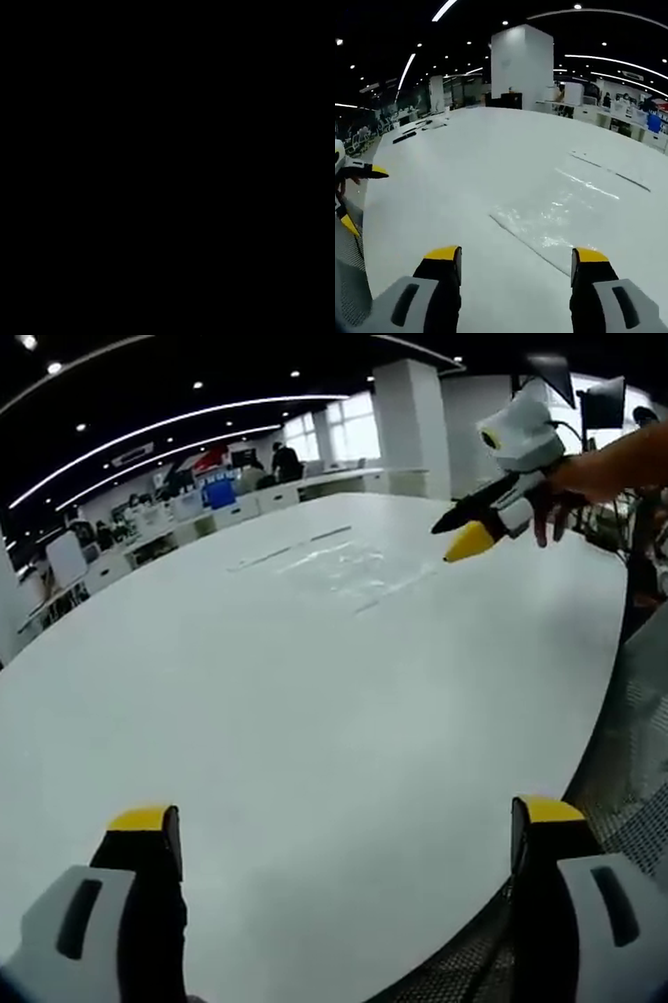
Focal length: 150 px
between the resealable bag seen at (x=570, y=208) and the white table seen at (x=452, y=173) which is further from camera The white table is further.
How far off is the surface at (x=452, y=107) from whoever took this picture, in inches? Maybe 217 in.
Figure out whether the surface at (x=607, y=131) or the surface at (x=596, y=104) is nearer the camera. The surface at (x=607, y=131).
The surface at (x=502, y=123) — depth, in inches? About 32 in from the camera.
